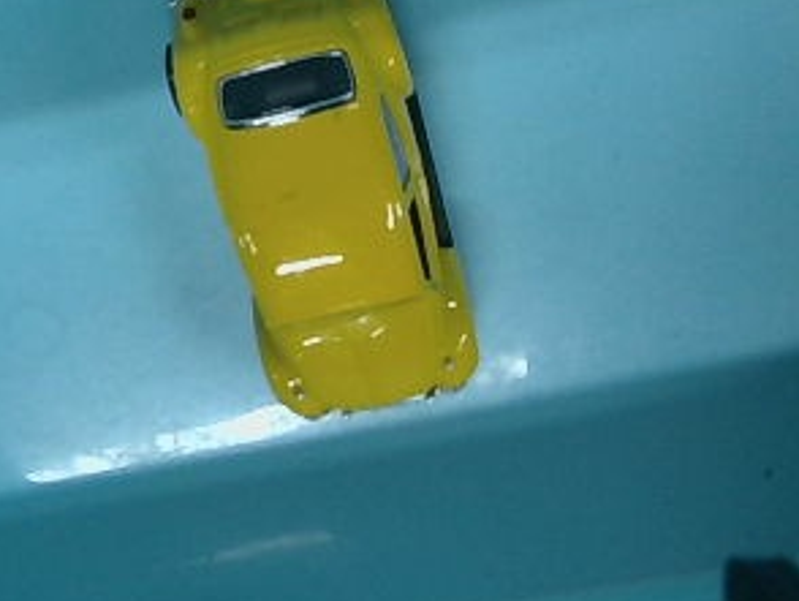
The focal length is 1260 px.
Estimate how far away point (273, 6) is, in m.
0.236
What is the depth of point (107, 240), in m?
0.290
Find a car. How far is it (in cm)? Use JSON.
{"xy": [289, 82], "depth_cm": 23.4}
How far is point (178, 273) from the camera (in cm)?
29.2
